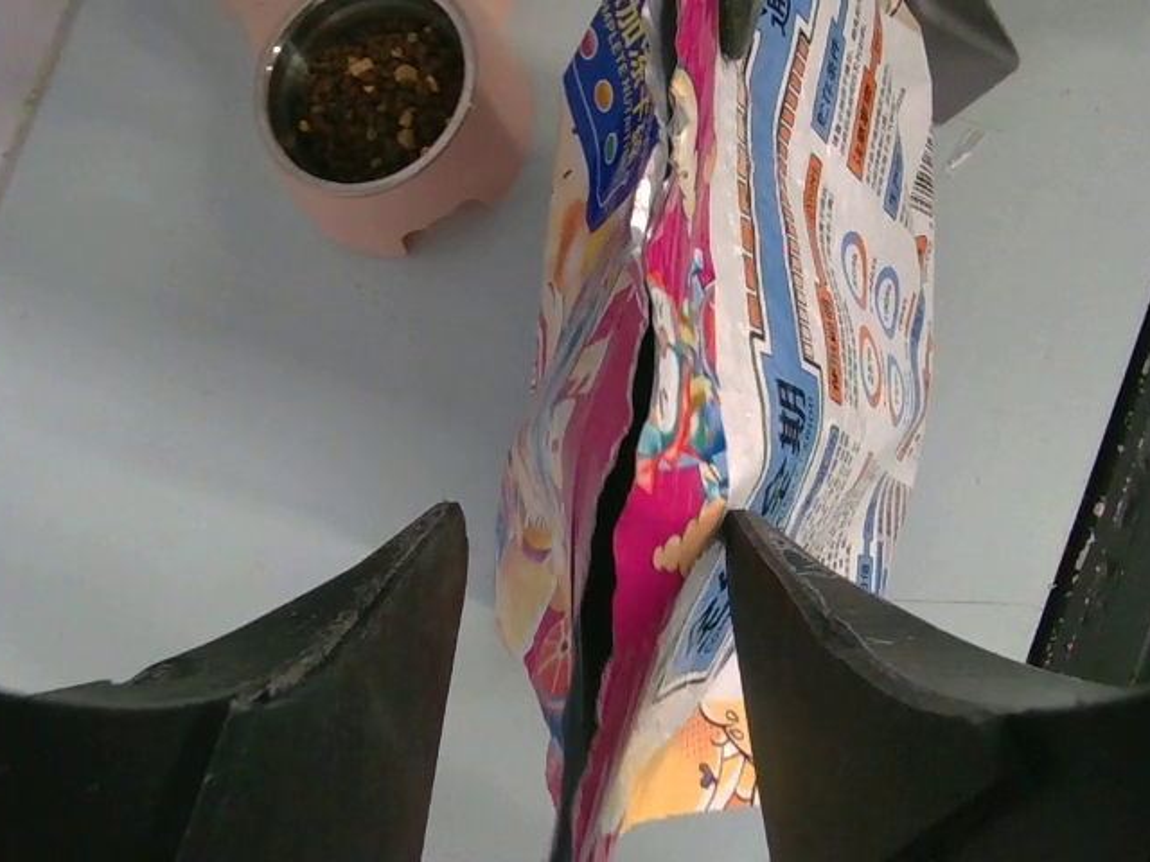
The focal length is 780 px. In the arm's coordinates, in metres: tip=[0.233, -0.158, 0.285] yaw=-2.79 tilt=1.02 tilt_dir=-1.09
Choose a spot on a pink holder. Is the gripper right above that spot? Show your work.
Pink holder: pixel (369, 216)
Going straight down, the gripper lands at: (587, 524)
Gap right in the image ~ -0.180 m
Gap up in the image ~ 0.177 m
Image right, in the arm's axes = (cos(yaw), sin(yaw)) = (cos(-2.79), sin(-2.79)) = (-0.939, -0.344)
Image up, in the arm's axes = (-sin(yaw), cos(yaw)) = (0.344, -0.939)
Move = gap right * image right + gap up * image up = -0.180 * (-0.939, -0.344) + 0.177 * (0.344, -0.939) = (0.230, -0.104) m
Goal = tip + move = (0.233, -0.158) + (0.230, -0.104) = (0.463, -0.262) m
Distance to move = sqrt(0.230**2 + (-0.104)**2) = 0.252 m
Lined up (within 0.02 m)? 0.252 >= 0.02, so no
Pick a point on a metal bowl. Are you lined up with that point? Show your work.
Metal bowl: pixel (279, 54)
Going straight down, the gripper lands at: (587, 524)
Gap right in the image ~ -0.230 m
Gap up in the image ~ 0.270 m
Image right, in the arm's axes = (cos(yaw), sin(yaw)) = (cos(-2.79), sin(-2.79)) = (-0.939, -0.344)
Image up, in the arm's axes = (-sin(yaw), cos(yaw)) = (0.344, -0.939)
Move = gap right * image right + gap up * image up = -0.230 * (-0.939, -0.344) + 0.270 * (0.344, -0.939) = (0.309, -0.174) m
Goal = tip + move = (0.233, -0.158) + (0.309, -0.174) = (0.542, -0.332) m
Distance to move = sqrt(0.309**2 + (-0.174)**2) = 0.355 m
Lined up (within 0.02 m)? 0.355 >= 0.02, so no
